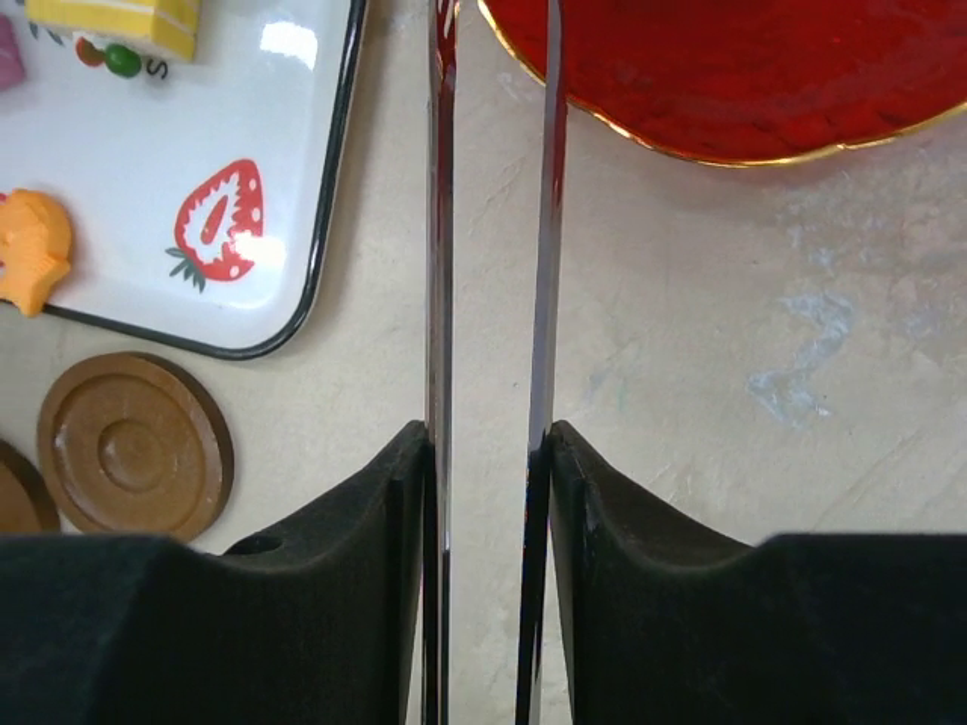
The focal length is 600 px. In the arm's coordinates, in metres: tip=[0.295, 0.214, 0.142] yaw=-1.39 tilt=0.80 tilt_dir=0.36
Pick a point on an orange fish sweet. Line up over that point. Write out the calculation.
Orange fish sweet: at (35, 225)
Where the gripper would land: (541, 376)
Gap right in the picture ≈ -0.240 m
Gap up in the picture ≈ 0.072 m
Picture right, in the arm's axes = (cos(yaw), sin(yaw)) = (cos(-1.39), sin(-1.39)) = (0.180, -0.984)
Picture up, in the arm's axes = (-sin(yaw), cos(yaw)) = (0.984, 0.180)
Move = gap right · picture right + gap up · picture up = -0.240 · (0.180, -0.984) + 0.072 · (0.984, 0.180) = (0.028, 0.249) m
Target = tip + move = (0.295, 0.214) + (0.028, 0.249) = (0.323, 0.463) m
Distance to move = √(0.028² + 0.249²) = 0.251 m
Already lined up (within 0.02 m)? 0.251 ≥ 0.02, so no
